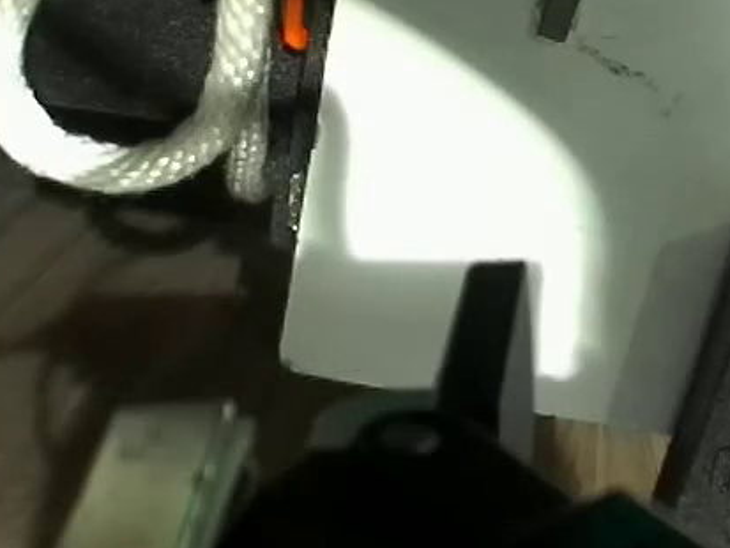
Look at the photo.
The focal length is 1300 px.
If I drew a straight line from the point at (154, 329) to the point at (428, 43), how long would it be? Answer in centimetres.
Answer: Estimated: 81.0 cm.
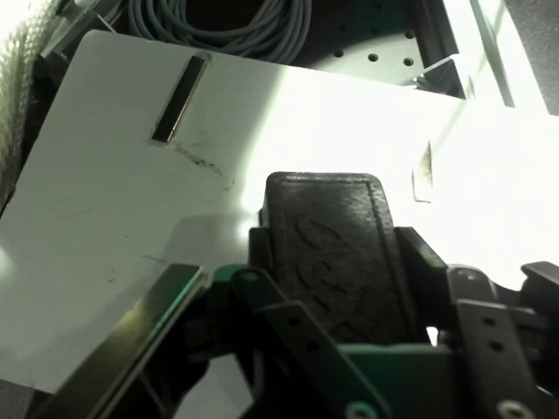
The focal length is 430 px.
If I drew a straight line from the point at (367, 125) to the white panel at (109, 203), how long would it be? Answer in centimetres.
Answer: Estimated: 15.1 cm.
